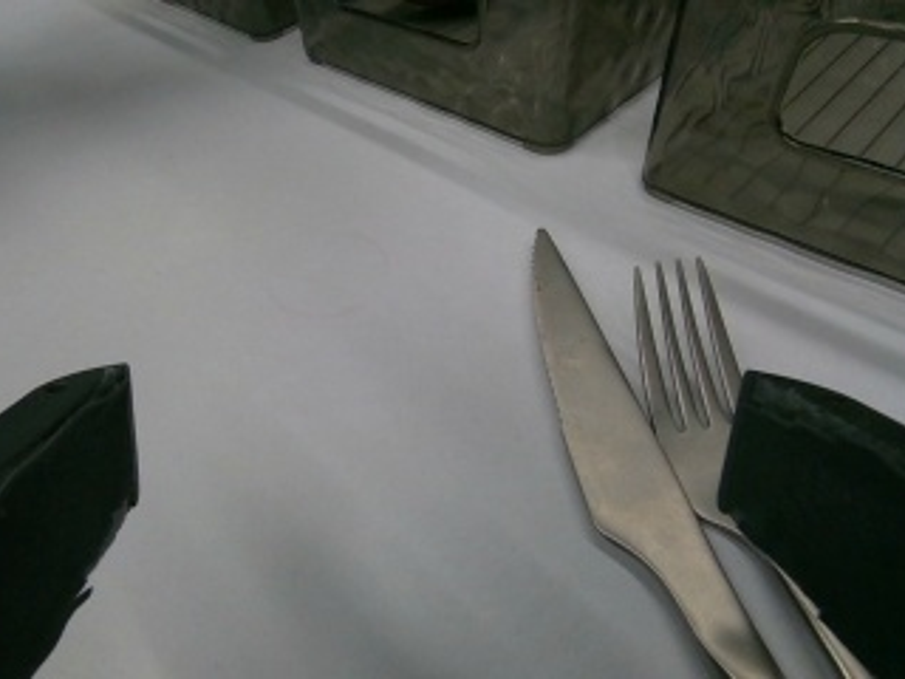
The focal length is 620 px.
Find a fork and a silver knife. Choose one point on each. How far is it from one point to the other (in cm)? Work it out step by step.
Fork: pixel (691, 403), depth ≈ 14.9 cm
Silver knife: pixel (640, 516), depth ≈ 13.1 cm
Gap in the image plane ≈ 3.0 cm
Depth gap = 14.9 − 13.1 = 1.8 cm
Distance = √(gap in the image plane² + depth gap²) = √(3.0² + 1.8²) = 3.5 cm
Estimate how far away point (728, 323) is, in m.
0.163
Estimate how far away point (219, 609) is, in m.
0.133
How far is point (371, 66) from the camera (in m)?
0.264
